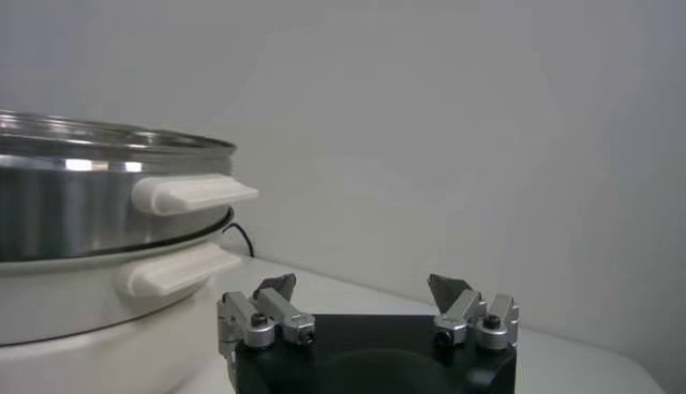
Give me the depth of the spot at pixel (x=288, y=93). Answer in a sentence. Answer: From where the picture was taken, the spot at pixel (x=288, y=93) is about 61.6 cm away.
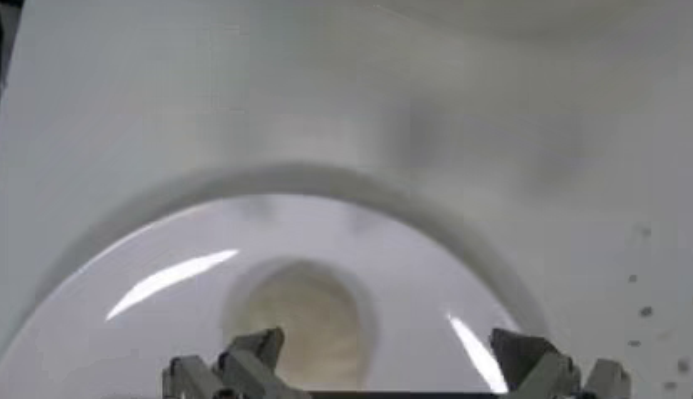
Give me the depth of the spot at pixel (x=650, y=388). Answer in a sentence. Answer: From where the picture was taken, the spot at pixel (x=650, y=388) is about 32.9 cm away.
